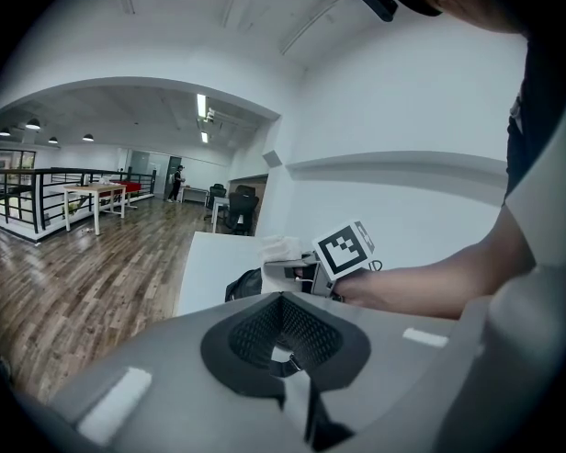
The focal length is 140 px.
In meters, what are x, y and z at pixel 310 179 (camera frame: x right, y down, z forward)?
(0.293, -0.507, 1.441)

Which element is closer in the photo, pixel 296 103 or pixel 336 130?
pixel 336 130

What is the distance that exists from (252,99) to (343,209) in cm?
162.5

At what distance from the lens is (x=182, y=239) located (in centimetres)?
213.6

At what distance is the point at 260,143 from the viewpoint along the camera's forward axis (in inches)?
111.35

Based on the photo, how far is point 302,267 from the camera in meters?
0.227

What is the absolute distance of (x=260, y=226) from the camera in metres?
1.972

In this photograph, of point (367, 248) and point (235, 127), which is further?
point (235, 127)

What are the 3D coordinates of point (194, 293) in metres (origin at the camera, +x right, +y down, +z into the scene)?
(-0.253, 0.193, 0.334)

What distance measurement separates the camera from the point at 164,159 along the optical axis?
4.071 m

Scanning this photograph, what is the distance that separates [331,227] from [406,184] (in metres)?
0.651

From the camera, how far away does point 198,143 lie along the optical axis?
447.9 centimetres

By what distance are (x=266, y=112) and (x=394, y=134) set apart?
1.550 metres

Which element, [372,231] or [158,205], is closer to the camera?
[372,231]

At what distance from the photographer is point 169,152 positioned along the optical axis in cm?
407.2

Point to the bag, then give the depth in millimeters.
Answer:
(243, 286), 374 millimeters

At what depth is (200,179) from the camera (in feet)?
16.053

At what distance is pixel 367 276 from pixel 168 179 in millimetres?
6477
